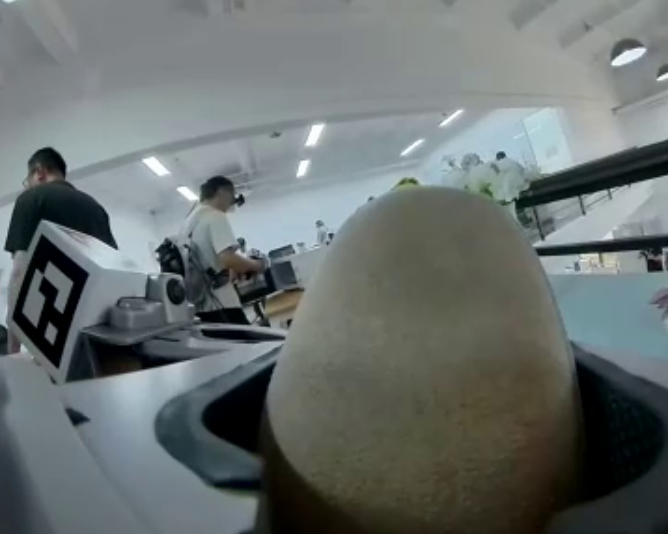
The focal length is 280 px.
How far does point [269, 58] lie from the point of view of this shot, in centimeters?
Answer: ~230.5 centimeters.
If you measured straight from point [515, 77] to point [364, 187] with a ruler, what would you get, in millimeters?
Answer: ~3576 millimeters.
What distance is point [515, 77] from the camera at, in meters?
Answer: ~2.954 meters.
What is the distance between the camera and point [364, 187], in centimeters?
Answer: ~568.9 centimeters.
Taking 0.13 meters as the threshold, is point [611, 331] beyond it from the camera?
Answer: Yes.
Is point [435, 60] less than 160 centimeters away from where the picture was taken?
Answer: No.
